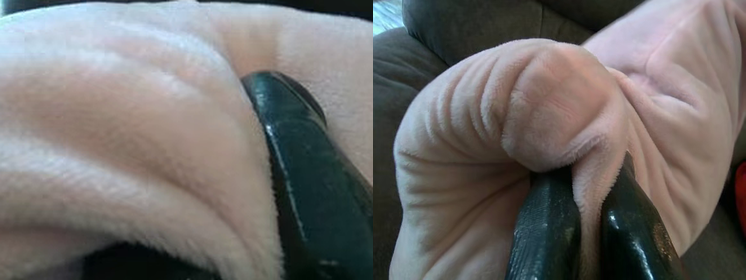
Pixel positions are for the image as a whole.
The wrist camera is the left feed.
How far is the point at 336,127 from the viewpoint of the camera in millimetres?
93

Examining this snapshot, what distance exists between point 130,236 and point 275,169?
0.062 feet

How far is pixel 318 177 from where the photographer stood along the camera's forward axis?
6.0 cm

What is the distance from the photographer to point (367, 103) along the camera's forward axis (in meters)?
0.10

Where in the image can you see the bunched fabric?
[58, 161]

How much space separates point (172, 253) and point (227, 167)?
1.1cm

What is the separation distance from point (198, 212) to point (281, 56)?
0.05m

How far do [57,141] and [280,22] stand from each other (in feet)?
0.21

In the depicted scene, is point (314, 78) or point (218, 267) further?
point (314, 78)

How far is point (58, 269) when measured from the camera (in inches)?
2.31

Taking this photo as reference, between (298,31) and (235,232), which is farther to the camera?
(298,31)

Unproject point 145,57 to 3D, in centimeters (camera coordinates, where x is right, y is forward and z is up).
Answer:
(-0.5, 6.5, 1.1)

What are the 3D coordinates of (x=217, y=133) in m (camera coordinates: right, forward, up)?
(0.003, 0.059, 0.001)

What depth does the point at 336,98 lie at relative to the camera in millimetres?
96

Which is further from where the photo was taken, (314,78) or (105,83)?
(314,78)

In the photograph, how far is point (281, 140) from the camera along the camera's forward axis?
0.214 ft

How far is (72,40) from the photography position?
65 mm

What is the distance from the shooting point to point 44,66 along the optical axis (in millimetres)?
59
